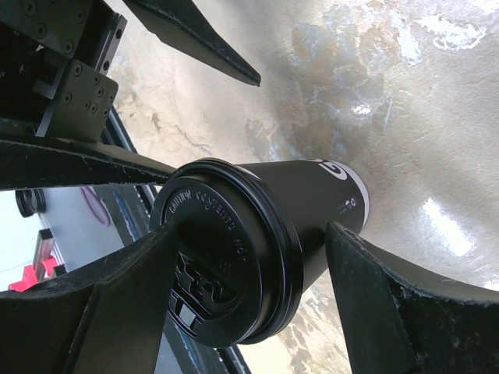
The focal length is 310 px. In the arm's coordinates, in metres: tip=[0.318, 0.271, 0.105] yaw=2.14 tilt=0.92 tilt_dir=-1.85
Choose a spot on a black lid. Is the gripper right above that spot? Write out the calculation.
Black lid: at (238, 284)
Spot straight below the gripper: (252, 228)
Offset right in the picture ≈ 0.016 m, after correcting for the viewing angle (in raw pixels, the point is left of the landing spot)
Offset up in the picture ≈ -0.012 m
Picture right, in the arm's axes = (cos(yaw), sin(yaw)) = (cos(2.14), sin(2.14)) = (-0.539, 0.842)
Picture up, in the arm's axes = (-sin(yaw), cos(yaw)) = (-0.842, -0.539)
Move = offset right × picture right + offset up × picture up = 0.016 × (-0.539, 0.842) + (-0.012) × (-0.842, -0.539) = (0.001, 0.020) m
New position = tip + move = (0.318, 0.271) + (0.001, 0.020) = (0.319, 0.291) m
Distance to move = √(0.001² + 0.020²) = 0.02002 m
Lined up (within 0.02 m)? 0.02002 ≥ 0.02, so no
